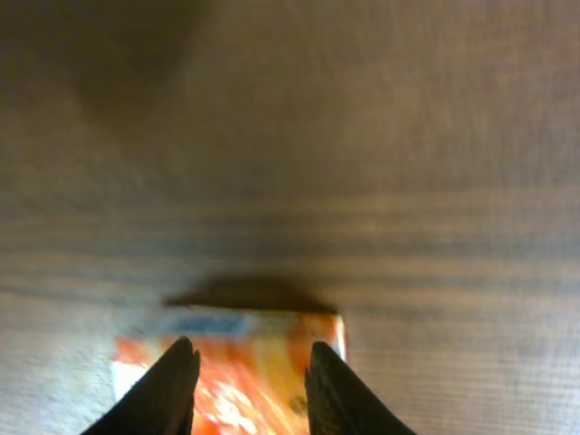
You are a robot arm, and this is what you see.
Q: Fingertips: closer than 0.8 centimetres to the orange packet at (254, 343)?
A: No.
